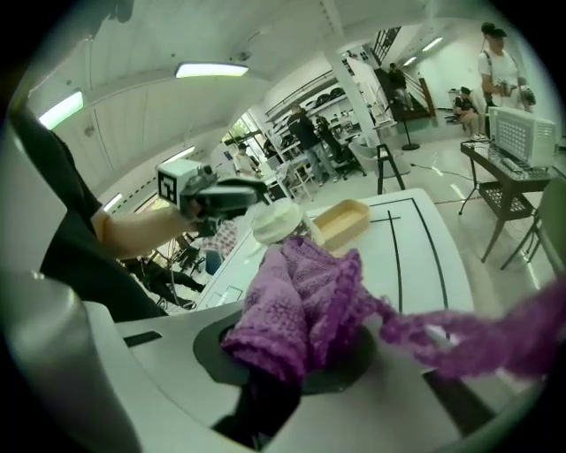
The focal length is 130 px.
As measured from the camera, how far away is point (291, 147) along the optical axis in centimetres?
312.3

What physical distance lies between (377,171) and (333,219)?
1159mm

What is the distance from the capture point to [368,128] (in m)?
2.23

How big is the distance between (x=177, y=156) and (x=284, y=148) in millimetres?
2970

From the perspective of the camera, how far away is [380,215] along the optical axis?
0.34m

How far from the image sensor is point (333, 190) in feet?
8.32

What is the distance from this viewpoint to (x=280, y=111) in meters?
2.72

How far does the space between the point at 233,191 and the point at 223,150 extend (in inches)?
281.85

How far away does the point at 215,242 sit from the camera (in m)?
2.04

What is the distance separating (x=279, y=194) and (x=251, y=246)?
2838mm

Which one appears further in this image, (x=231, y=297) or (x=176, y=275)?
(x=176, y=275)

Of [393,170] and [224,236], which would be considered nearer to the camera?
[393,170]

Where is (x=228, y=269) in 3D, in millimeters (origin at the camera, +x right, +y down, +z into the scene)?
(-267, 191, 584)

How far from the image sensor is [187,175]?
18.6cm

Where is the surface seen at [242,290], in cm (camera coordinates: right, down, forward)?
(-14.8, 21.4, 42.6)

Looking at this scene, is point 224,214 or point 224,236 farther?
point 224,236

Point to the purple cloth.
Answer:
[296, 297]

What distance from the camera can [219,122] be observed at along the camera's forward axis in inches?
135.99
